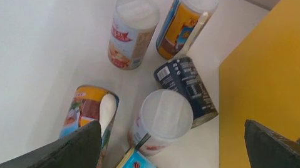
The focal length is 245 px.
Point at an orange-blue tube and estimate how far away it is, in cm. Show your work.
Position in the image: (187, 18)
Edges: (168, 12), (201, 29)
Size in pixels = sqrt((201 - 168)^2 + (29 - 12)^2) = 37 px
Physical size ≈ 6.1 cm
Distance from the camera = focal length * physical size / size in pixels = 245 * 6.1 / 37 = 40.4 cm
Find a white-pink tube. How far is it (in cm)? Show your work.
Position in the image: (133, 31)
Edges: (111, 26), (152, 37)
Size in pixels = sqrt((152 - 111)^2 + (37 - 26)^2) = 42 px
Physical size ≈ 6.2 cm
Distance from the camera = focal length * physical size / size in pixels = 245 * 6.2 / 42 = 36.2 cm
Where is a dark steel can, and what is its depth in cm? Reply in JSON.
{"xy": [187, 90], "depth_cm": 37.8}
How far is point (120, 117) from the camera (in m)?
0.40
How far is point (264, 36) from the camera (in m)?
0.37
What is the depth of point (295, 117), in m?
0.28
